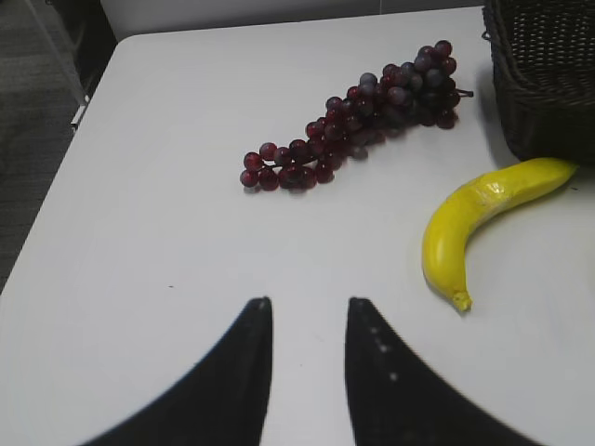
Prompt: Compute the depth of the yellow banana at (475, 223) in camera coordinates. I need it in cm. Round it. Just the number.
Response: 36

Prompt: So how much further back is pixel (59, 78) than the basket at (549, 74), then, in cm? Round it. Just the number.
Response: 128

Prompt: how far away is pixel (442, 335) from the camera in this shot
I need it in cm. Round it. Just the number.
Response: 33

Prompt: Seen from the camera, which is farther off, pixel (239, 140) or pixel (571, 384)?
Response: pixel (239, 140)

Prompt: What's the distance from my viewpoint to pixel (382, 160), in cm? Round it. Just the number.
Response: 44

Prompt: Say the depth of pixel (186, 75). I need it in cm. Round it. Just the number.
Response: 56

